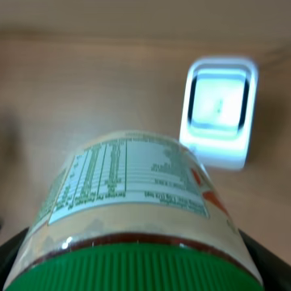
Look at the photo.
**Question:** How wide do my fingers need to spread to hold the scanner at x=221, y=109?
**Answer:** 9.0 cm

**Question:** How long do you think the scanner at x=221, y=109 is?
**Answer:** 14.9 cm

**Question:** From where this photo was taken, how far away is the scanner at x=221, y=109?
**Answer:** 33.9 cm

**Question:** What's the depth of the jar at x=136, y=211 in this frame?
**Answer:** 5.9 cm

